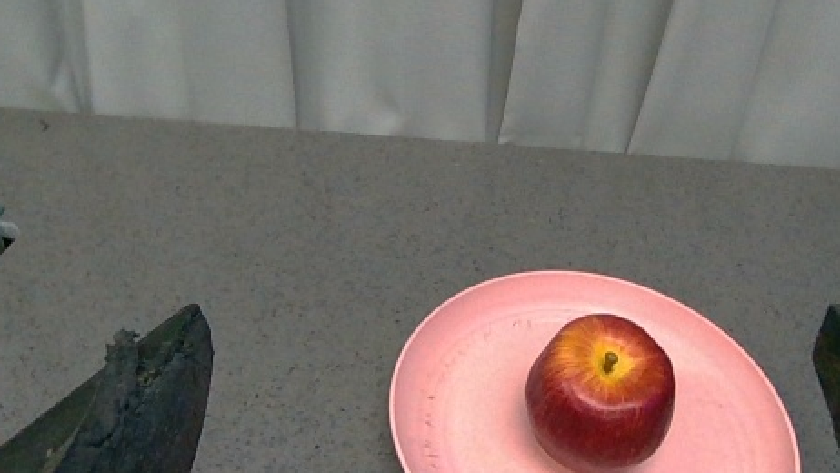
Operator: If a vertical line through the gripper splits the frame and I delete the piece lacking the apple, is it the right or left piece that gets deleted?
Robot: left
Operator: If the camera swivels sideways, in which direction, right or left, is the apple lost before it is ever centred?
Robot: left
